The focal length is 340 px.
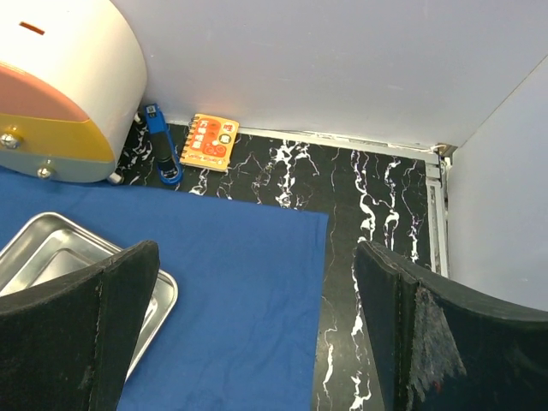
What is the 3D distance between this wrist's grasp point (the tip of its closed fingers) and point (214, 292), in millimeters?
349

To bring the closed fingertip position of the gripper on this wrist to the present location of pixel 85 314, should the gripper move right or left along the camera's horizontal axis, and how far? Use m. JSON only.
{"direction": "left", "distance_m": 0.042}

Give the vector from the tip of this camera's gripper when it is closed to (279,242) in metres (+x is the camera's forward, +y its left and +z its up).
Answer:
(0.360, -0.016, -0.035)

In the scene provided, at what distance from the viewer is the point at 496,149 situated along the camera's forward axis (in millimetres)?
497

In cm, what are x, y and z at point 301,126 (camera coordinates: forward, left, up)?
(60.2, -4.9, 14.7)

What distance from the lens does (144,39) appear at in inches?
18.90

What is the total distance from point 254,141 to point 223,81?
11.4cm

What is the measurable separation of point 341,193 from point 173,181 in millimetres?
276

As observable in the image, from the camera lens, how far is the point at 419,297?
8.8cm

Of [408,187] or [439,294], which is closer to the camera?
[439,294]

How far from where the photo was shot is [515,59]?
1.431 feet

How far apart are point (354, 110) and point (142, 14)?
1.122ft

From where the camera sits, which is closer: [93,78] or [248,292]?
[93,78]

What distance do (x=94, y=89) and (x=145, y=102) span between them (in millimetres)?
201

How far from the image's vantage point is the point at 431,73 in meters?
0.474

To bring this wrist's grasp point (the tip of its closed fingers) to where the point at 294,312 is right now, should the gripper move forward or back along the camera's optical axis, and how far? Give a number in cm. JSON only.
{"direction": "forward", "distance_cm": 31.5}

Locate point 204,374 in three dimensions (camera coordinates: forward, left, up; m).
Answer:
(0.427, 0.090, -0.212)

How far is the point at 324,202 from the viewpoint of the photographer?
55.1 cm

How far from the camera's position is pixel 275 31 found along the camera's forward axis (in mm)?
445

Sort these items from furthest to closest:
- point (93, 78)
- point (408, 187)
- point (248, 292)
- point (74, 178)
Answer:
point (408, 187) → point (74, 178) → point (248, 292) → point (93, 78)

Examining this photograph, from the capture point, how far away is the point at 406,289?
95 millimetres

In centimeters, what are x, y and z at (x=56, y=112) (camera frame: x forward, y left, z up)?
(37.2, 24.3, 10.7)

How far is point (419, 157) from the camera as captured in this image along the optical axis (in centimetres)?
59.9

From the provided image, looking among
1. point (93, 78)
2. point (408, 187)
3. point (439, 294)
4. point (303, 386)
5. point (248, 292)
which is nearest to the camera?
point (439, 294)

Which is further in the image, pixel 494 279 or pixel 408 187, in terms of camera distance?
pixel 408 187

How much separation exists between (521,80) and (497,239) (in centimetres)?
22.3

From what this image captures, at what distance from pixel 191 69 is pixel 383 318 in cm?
50.5
